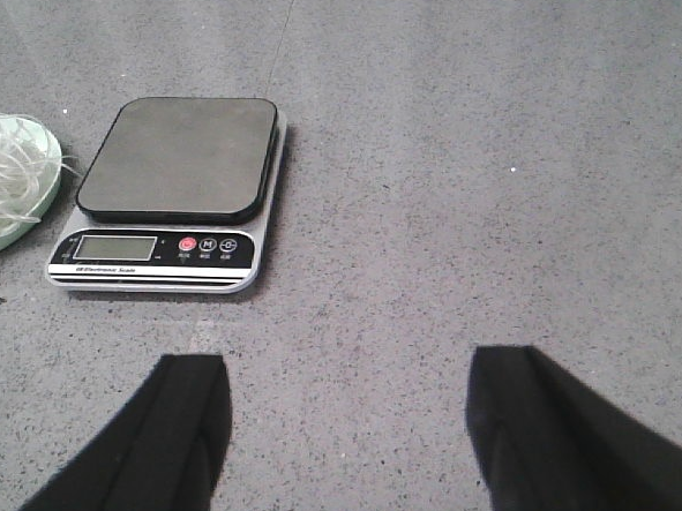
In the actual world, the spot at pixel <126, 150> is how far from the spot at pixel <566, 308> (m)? 0.348 metres
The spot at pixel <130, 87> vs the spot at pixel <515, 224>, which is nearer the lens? The spot at pixel <515, 224>
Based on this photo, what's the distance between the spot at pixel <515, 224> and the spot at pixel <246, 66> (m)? 0.334 metres
